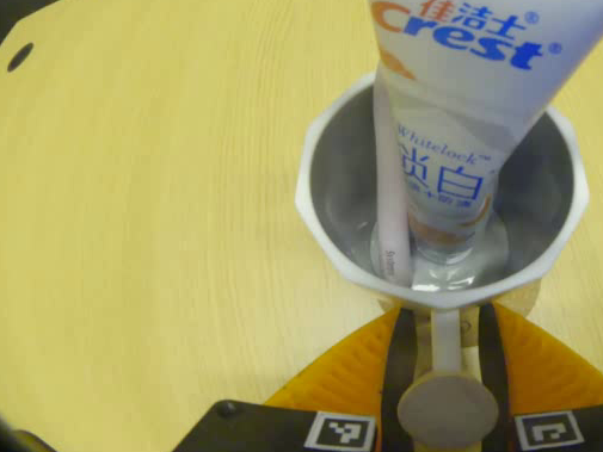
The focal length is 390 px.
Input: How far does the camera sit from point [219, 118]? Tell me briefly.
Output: Roughly 27.8 centimetres.
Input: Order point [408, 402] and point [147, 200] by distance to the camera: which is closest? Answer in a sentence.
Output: Point [408, 402] is the nearer one.
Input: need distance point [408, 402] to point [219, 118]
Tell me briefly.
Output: 25.3 centimetres
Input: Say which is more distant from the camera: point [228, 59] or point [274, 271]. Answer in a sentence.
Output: That's point [228, 59].
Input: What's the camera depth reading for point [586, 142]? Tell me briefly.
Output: Roughly 20.1 centimetres from the viewpoint.
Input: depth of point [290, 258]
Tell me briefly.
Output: About 23.0 centimetres.
